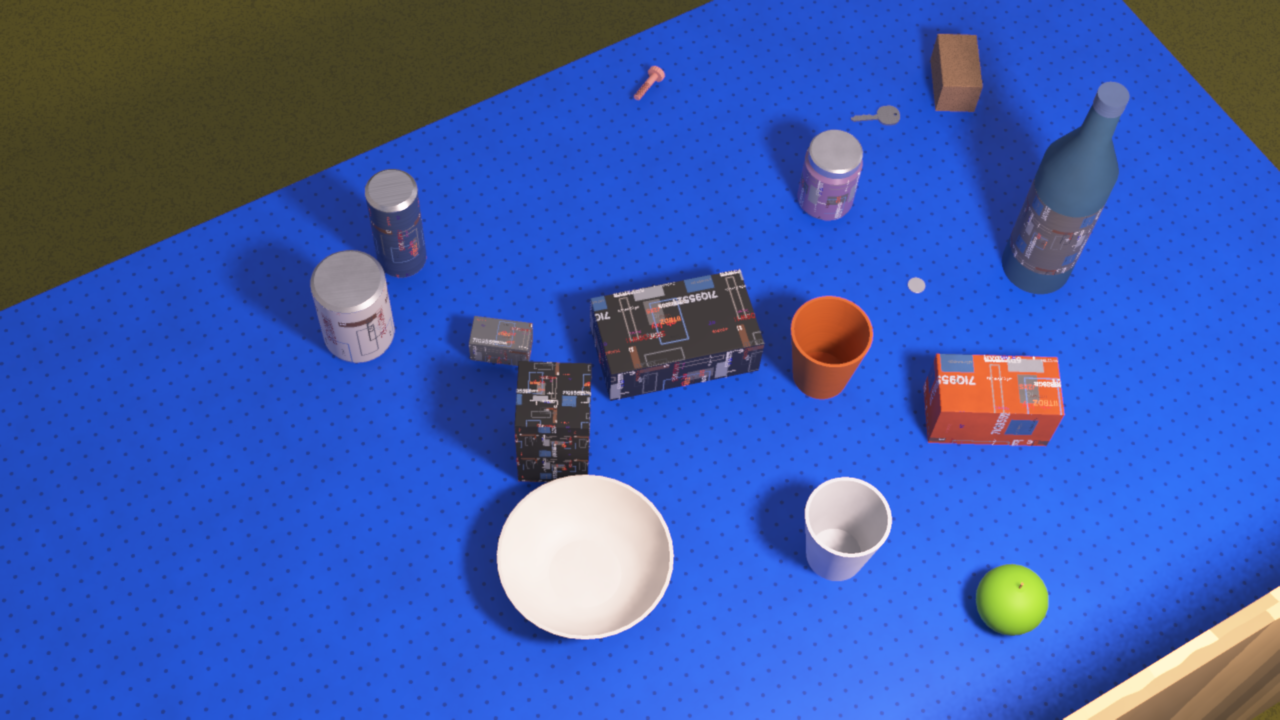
What's the distance from my viewpoint to the cup at pixel (x=844, y=527)? Roughly is fine.
Answer:
Approx. 5 ft
For the box at pixel (x=956, y=72) and the bowl at pixel (x=585, y=557), whose distance to the camera is larger?
Answer:
The box
How distant is the bowl at pixel (x=585, y=557) from the box at pixel (x=956, y=72)? Roughly is fine.
Answer:
Approx. 2 ft
For this image, determine the depth of the spot at pixel (x=977, y=85). Roughly is fine.
Answer:
Approx. 6 ft
distance from the spot at pixel (x=101, y=677) to the spot at pixel (x=817, y=141)? Roughly is fine.
Answer:
Approx. 3 ft
Compute the depth of the spot at pixel (x=539, y=438) in camera coordinates. Roughly is fine.
Answer:
Approx. 5 ft
how about the spot at pixel (x=435, y=612), is it farther than 11 ft from the camera
(Y/N)
Answer:
N
